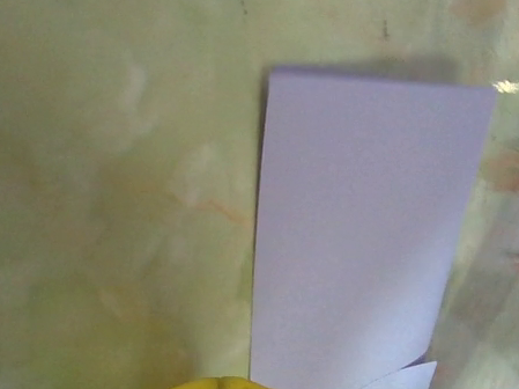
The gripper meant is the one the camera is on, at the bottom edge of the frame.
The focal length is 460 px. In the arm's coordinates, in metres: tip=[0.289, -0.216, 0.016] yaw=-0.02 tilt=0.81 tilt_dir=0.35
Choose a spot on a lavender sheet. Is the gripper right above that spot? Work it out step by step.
Lavender sheet: pixel (365, 242)
Where the gripper would land: (206, 364)
Offset right in the picture ≈ 0.063 m
Offset up in the picture ≈ 0.016 m
Picture right, in the arm's axes = (cos(yaw), sin(yaw)) = (cos(-0.02), sin(-0.02)) = (1.000, -0.020)
Picture up, in the arm's axes = (-sin(yaw), cos(yaw)) = (0.020, 1.000)
Move = offset right · picture right + offset up · picture up = 0.063 · (1.000, -0.020) + 0.016 · (0.020, 1.000) = (0.063, 0.015) m
Goal = tip + move = (0.289, -0.216) + (0.063, 0.015) = (0.352, -0.201) m
Distance to move = √(0.063² + 0.015²) = 0.065 m
Lined up (within 0.02 m)? 0.065 ≥ 0.02, so no
